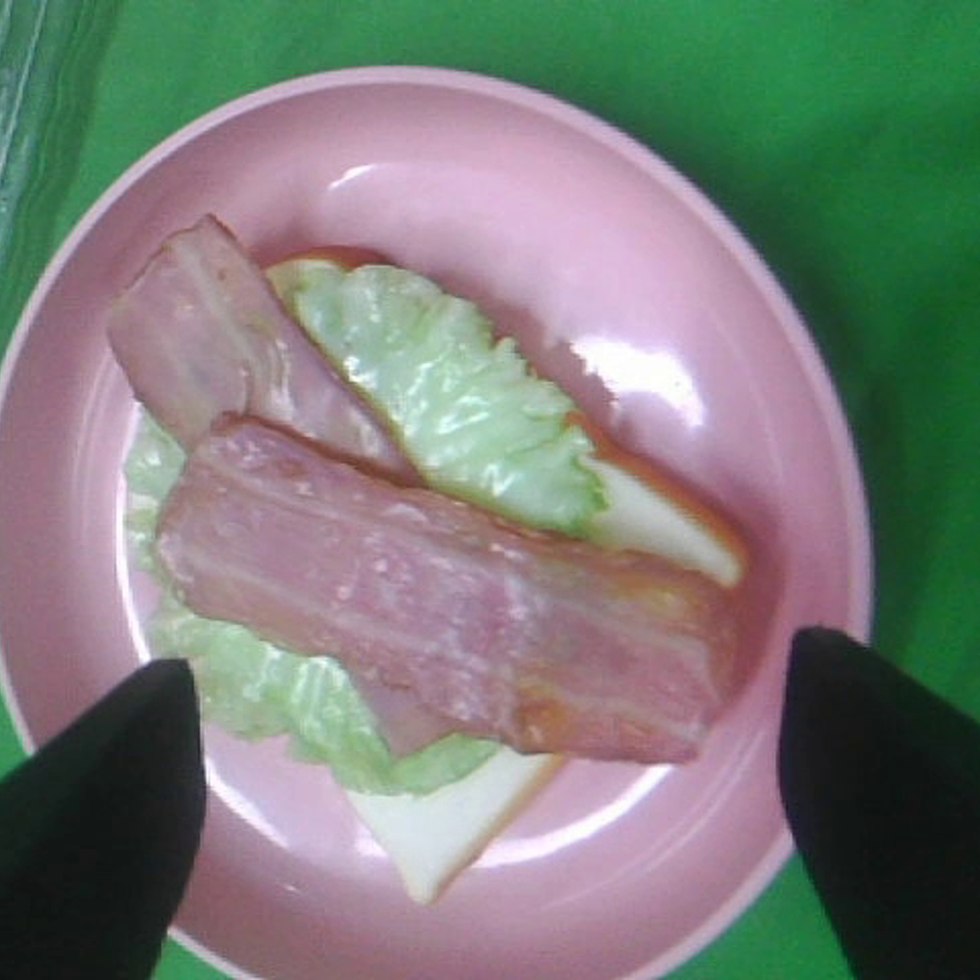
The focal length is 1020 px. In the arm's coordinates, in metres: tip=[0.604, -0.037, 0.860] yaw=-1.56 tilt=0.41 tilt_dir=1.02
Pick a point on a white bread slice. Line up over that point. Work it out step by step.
White bread slice: at (442, 825)
Where the gripper would land: (621, 542)
Error right in the picture ≈ -0.039 m
Error up in the picture ≈ -0.069 m
Picture right, in the arm's axes = (cos(yaw), sin(yaw)) = (cos(-1.56), sin(-1.56)) = (0.011, -1.000)
Picture up, in the arm's axes = (-sin(yaw), cos(yaw)) = (1.000, 0.011)
Move = error right · picture right + error up · picture up = -0.039 · (0.011, -1.000) + (-0.069) · (1.000, 0.011) = (-0.069, 0.038) m
Target = tip + move = (0.604, -0.037) + (-0.069, 0.038) = (0.535, 0.001) m
Length of the move = √((-0.069)² + 0.038²) = 0.079 m
Lined up already (within 0.02 m)? 0.079 ≥ 0.02, so no
